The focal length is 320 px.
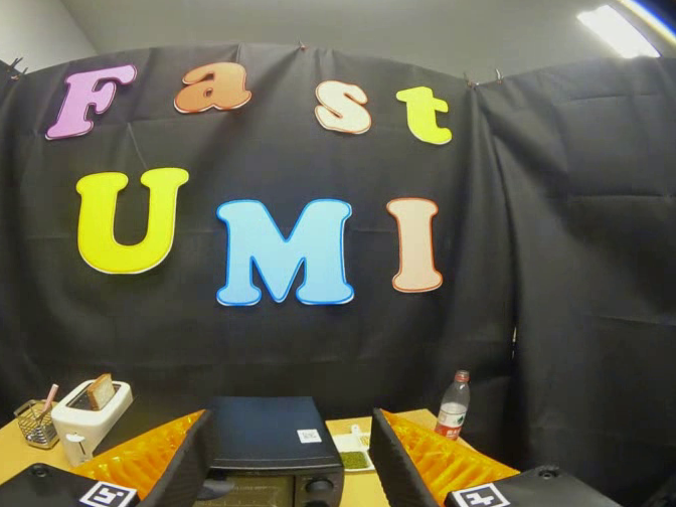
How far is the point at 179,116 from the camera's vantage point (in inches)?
28.96

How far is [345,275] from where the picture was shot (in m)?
0.835

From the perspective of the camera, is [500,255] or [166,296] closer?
[166,296]

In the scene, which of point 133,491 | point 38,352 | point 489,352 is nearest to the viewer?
point 133,491

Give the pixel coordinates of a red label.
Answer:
[450,431]

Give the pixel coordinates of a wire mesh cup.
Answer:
[35, 423]

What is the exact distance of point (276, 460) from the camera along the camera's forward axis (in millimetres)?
324

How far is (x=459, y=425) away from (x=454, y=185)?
0.781 meters

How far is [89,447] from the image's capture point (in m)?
0.302

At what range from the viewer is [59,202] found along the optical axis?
60.7cm

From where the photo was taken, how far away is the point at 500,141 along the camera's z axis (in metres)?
0.966

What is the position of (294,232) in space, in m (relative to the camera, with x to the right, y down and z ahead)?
(-0.108, -0.060, 0.805)

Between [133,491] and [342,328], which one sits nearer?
[133,491]

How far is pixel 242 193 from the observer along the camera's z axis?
0.774 metres

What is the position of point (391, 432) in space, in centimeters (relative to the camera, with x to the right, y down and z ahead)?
(2.4, 8.2, 11.2)

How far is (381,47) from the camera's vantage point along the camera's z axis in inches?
38.42

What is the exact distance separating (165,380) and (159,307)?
21.7 cm

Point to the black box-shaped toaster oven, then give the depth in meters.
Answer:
[267,461], 0.318 meters

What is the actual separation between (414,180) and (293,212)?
1.274ft

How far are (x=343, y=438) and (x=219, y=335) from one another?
0.411m
